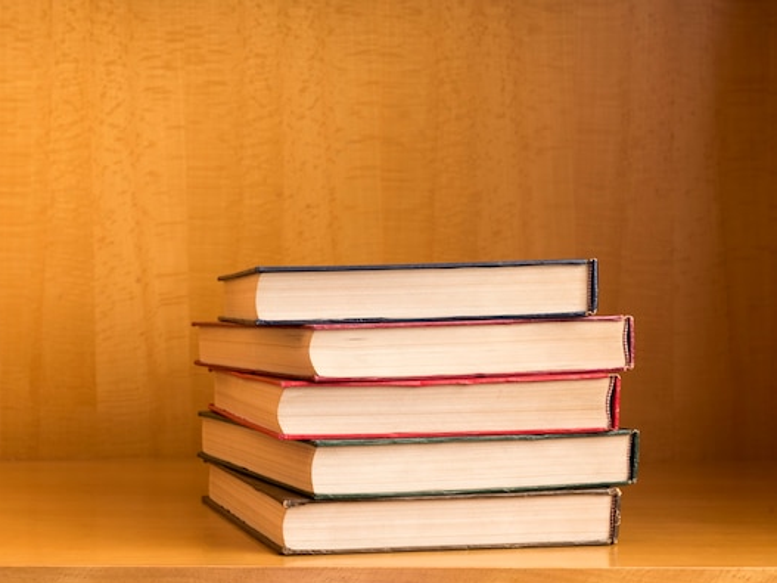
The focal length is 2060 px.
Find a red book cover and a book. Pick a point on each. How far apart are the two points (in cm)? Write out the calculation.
Red book cover: pixel (419, 405), depth ≈ 82.7 cm
Book: pixel (419, 349), depth ≈ 82.8 cm
Difference in the image plane ≈ 2.2 cm
Depth difference = 82.8 - 82.7 = 0.1 cm
Distance = √(difference in the image plane² + depth difference²) = √(2.2² + 0.1²) = 2.2 cm
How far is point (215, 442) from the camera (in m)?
0.94
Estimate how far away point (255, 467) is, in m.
0.88
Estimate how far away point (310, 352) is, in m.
0.82
